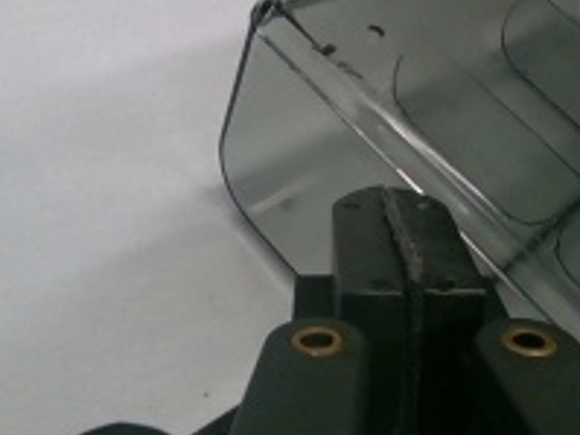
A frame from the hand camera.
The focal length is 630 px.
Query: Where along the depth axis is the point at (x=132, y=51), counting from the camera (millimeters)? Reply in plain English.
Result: Measured from the camera, the point at (x=132, y=51) is 166 millimeters away.
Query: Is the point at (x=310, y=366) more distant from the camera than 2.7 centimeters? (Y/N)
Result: Y
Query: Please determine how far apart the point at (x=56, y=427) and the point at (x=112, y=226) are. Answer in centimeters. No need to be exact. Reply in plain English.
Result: The distance separating the point at (x=56, y=427) and the point at (x=112, y=226) is roughly 4 centimeters.
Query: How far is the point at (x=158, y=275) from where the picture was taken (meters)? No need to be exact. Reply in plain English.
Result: The camera is separated from the point at (x=158, y=275) by 0.13 meters.
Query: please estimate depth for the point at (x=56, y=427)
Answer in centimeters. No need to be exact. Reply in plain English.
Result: The z-distance from the camera to the point at (x=56, y=427) is 11 centimeters.
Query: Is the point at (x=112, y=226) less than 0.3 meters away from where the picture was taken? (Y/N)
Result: Y
